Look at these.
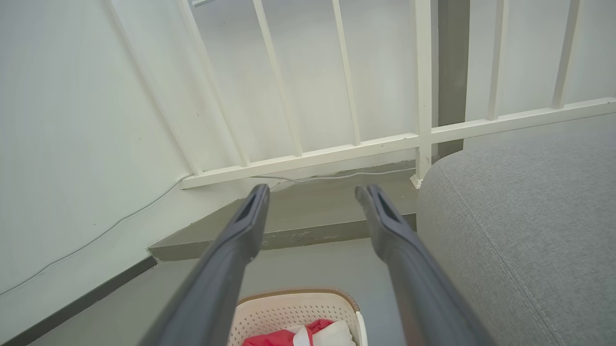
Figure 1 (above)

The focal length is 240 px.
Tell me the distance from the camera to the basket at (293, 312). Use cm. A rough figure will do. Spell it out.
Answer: Fifty-two centimetres
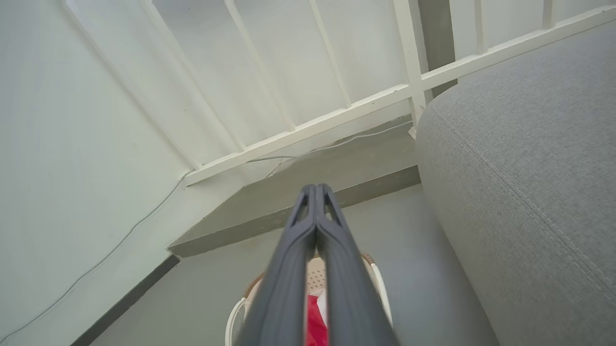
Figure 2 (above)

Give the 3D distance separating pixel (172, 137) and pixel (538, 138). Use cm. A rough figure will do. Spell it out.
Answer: Ninety-three centimetres
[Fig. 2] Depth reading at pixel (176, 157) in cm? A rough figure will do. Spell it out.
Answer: Eighty-eight centimetres
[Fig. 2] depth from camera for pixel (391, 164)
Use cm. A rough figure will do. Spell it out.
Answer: Seventy-five centimetres
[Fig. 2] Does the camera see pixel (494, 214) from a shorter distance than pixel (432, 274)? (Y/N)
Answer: Y
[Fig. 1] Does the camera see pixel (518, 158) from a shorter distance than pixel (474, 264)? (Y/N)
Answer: N
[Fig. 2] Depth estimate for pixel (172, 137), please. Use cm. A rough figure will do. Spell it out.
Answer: Eighty-three centimetres
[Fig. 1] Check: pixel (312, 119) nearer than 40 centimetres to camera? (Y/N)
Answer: N
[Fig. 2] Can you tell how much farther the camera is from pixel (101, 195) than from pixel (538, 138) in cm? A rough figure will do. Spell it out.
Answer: Fifty centimetres
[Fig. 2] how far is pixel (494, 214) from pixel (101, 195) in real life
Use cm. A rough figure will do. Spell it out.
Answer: One hundred one centimetres
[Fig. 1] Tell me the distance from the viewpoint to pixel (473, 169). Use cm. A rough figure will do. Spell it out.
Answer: Thirty-eight centimetres
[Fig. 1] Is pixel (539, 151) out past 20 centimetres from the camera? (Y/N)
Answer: Y
